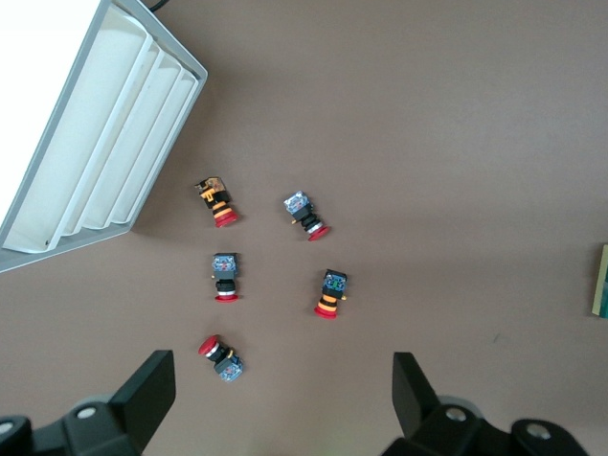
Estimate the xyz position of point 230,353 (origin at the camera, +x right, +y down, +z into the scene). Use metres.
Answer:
(-0.126, 0.215, 0.631)

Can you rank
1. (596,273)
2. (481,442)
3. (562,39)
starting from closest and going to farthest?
(481,442), (562,39), (596,273)

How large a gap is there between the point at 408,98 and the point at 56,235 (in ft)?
1.691

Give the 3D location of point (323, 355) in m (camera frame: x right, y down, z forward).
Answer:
(0.033, 0.222, 0.641)

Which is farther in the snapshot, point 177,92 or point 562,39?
point 562,39

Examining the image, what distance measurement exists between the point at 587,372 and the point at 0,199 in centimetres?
88.0

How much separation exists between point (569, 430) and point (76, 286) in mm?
909

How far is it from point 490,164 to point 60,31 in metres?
0.584

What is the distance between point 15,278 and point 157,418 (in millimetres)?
654

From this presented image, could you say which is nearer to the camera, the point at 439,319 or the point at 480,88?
the point at 480,88

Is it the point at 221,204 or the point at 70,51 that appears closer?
the point at 70,51

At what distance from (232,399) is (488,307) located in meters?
0.475

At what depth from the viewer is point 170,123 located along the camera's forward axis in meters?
0.555

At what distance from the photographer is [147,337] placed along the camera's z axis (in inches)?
25.08

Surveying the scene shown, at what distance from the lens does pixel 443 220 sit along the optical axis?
24.00 inches

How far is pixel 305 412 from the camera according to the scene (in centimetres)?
65.6

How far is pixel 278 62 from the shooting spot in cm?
57.6

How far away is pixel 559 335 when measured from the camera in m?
0.637

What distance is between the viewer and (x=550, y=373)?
2.120ft

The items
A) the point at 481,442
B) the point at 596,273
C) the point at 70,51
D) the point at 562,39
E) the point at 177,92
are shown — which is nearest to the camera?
the point at 481,442

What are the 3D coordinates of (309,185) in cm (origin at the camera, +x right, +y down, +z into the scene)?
(0.9, -6.9, 60.2)

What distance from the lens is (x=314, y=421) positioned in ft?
2.159

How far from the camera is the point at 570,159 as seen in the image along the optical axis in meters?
0.597
